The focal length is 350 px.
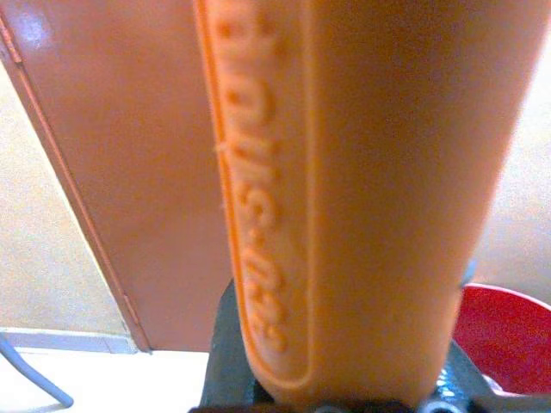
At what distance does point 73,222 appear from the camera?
2.663 feet

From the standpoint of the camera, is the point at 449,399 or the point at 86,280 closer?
the point at 449,399

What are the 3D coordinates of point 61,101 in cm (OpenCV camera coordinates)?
(-42.1, -20.6, 66.3)

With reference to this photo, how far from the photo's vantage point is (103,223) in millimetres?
799

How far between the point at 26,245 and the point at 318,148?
1.04 m

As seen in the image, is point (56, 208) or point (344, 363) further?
point (56, 208)

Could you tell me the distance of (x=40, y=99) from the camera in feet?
2.18

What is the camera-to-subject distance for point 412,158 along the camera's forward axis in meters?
0.04

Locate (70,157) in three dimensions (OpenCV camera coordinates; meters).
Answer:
(-0.441, -0.108, 0.725)

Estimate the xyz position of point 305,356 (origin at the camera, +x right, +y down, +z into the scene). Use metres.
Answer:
(0.005, 0.027, 0.063)

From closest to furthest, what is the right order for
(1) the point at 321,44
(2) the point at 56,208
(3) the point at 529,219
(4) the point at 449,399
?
(1) the point at 321,44 < (4) the point at 449,399 < (3) the point at 529,219 < (2) the point at 56,208

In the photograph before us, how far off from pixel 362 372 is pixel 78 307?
1.07 m

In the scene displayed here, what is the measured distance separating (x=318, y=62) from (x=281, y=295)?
0.125ft

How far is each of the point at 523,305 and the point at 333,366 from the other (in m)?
0.74

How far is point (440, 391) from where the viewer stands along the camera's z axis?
0.06m

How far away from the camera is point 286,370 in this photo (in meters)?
0.07

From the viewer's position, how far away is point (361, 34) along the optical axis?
3.9cm

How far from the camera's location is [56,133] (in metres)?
0.70

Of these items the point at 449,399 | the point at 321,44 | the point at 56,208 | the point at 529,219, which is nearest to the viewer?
the point at 321,44

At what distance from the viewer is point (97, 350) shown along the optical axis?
100.0 cm

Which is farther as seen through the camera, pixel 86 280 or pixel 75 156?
pixel 86 280

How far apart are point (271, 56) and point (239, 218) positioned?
0.087ft

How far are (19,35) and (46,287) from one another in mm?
630
